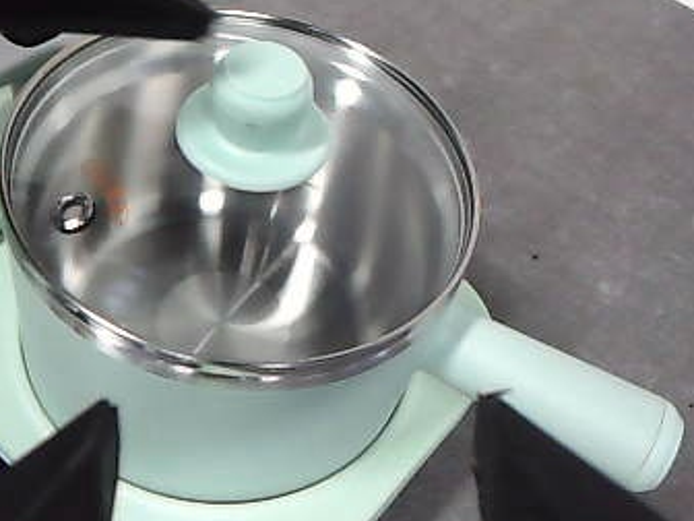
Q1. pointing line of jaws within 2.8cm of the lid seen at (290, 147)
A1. Yes.

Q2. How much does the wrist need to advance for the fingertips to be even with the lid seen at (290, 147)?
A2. 16.5cm.

